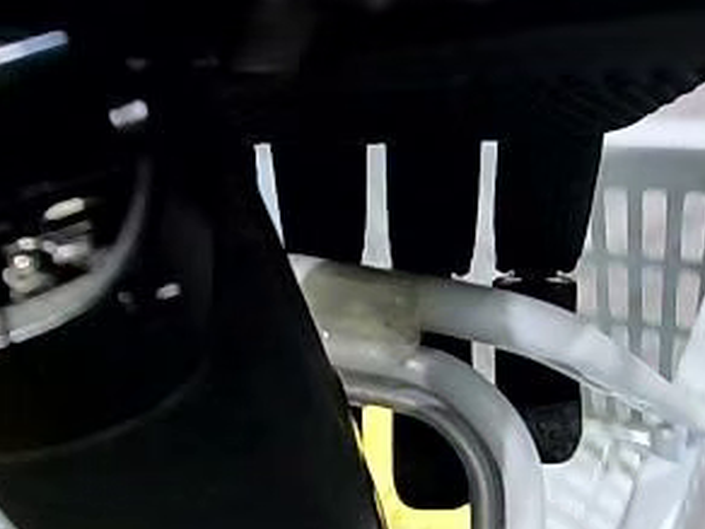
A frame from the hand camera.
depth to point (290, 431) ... 6.7 centimetres
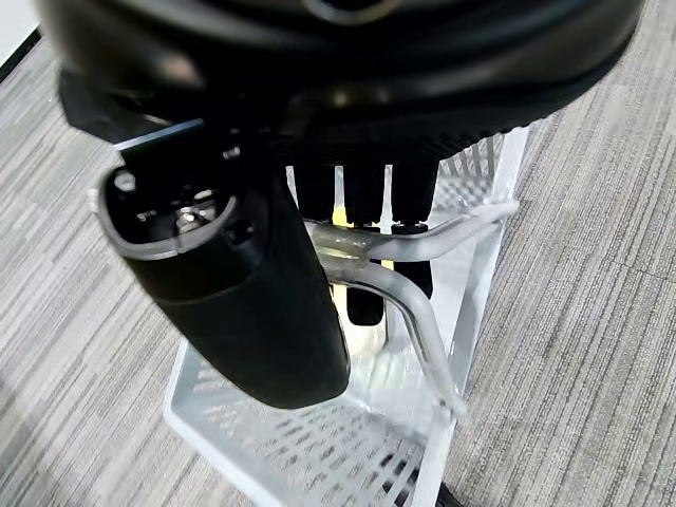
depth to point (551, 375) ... 52.2 centimetres
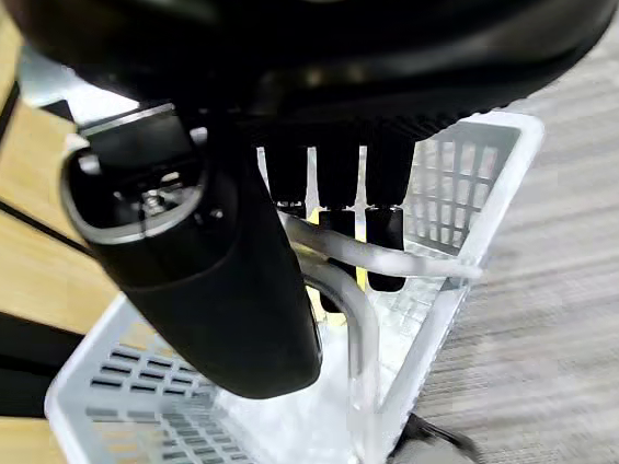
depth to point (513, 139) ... 24.8 centimetres
